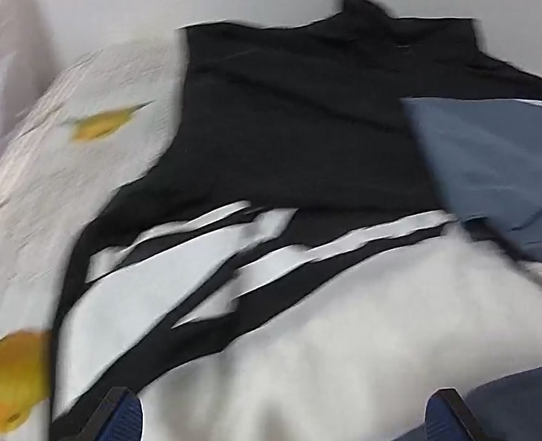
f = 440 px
(1) Given pixel <400, 352> and pixel <267, 60>, return the one closer to the camera.
Solution: pixel <400, 352>
(2) Pixel <76, 279> and pixel <42, 246>: which of them is farther from the lens?
Solution: pixel <42, 246>
(3) For this photo, is pixel <318, 266> or pixel <270, 378> closer to the camera?
Solution: pixel <270, 378>
(4) Is it more than 0.27 m from the camera to pixel <470, 405>? True or false?
Solution: false
